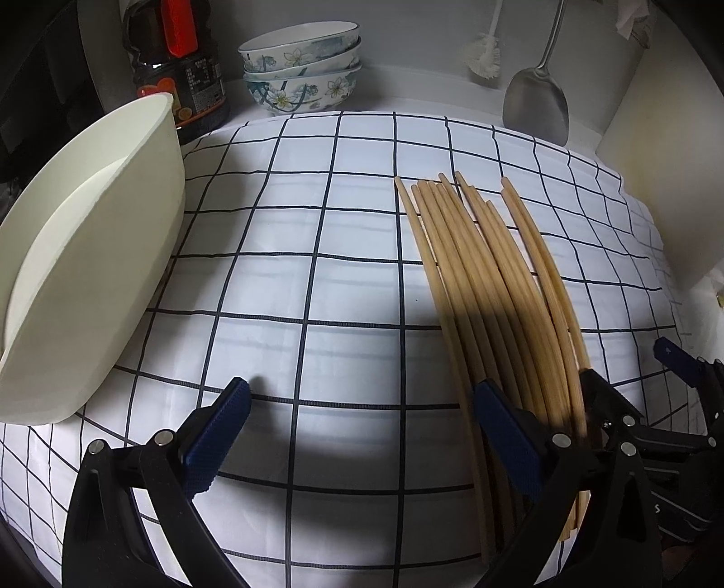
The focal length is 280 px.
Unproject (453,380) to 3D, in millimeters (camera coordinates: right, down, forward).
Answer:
(43, 37, 122)

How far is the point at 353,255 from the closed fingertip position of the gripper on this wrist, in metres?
0.065

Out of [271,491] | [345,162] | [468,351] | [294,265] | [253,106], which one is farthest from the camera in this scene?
[253,106]

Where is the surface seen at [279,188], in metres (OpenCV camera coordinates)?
(-0.058, -0.080, 0.177)

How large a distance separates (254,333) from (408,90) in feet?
1.092

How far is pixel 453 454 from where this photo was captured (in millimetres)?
106

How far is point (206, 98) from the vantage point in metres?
0.197

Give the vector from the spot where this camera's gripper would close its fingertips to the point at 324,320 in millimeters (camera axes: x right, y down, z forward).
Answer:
(-18, -26, 3)

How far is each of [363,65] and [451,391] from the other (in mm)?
353

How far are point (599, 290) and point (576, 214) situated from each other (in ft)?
0.272

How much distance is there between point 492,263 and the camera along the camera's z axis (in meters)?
0.151

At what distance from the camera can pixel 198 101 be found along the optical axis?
7.58 inches

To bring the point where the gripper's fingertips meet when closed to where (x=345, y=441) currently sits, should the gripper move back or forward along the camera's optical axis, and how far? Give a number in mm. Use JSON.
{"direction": "back", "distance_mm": 23}

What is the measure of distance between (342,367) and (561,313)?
13.2 cm

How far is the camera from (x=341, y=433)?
0.109m

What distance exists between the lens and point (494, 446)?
0.083 metres

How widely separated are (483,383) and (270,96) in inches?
10.60

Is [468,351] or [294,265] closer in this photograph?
[468,351]

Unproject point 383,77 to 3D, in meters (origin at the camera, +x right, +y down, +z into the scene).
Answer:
(0.025, -0.275, 0.257)

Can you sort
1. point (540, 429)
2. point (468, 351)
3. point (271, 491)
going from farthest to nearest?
point (468, 351) > point (271, 491) > point (540, 429)

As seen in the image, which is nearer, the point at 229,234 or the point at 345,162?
the point at 229,234

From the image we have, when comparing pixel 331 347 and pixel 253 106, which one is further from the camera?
pixel 253 106

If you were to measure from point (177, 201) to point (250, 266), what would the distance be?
0.218ft

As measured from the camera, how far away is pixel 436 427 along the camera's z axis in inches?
4.40

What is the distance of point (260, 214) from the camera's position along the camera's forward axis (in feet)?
0.542

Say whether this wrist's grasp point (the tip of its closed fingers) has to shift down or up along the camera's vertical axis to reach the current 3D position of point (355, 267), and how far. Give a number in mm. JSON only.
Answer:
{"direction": "up", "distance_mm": 54}

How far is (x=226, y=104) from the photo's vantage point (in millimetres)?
231
